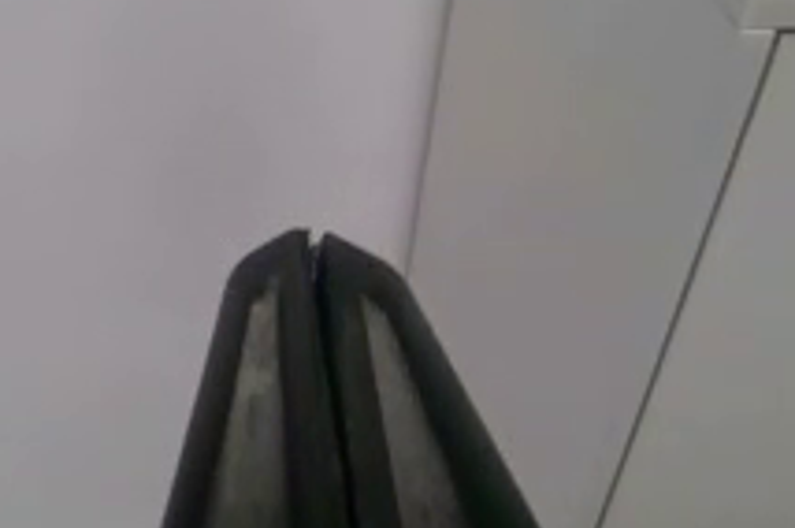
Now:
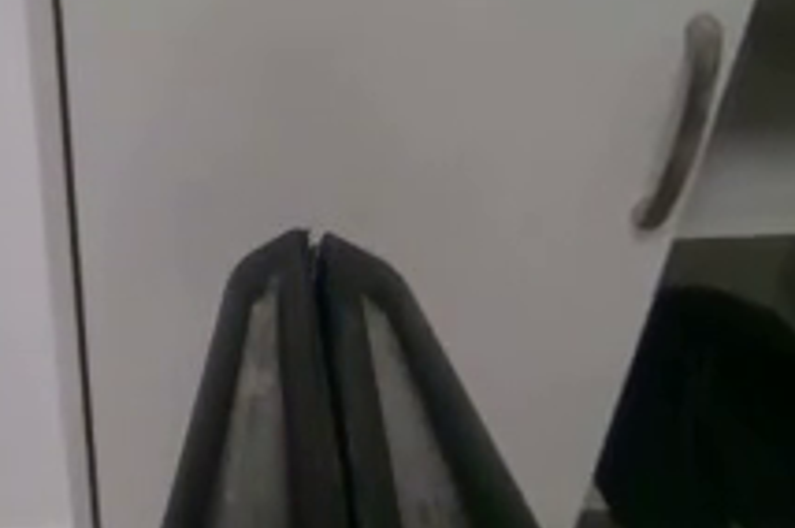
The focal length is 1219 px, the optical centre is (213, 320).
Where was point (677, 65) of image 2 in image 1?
out of view
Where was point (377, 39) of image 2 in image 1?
out of view
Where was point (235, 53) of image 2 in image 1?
out of view
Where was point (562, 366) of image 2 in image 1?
out of view
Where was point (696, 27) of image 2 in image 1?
out of view
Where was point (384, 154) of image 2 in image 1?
out of view
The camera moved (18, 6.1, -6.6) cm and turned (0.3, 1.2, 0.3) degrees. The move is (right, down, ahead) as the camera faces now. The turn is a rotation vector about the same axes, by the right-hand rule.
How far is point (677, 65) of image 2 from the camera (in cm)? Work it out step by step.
In image 1: out of view, so can't triangulate
Estimated depth ≈ 43.2 cm
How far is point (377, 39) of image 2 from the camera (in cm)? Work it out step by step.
In image 1: out of view, so can't triangulate
Estimated depth ≈ 40.9 cm
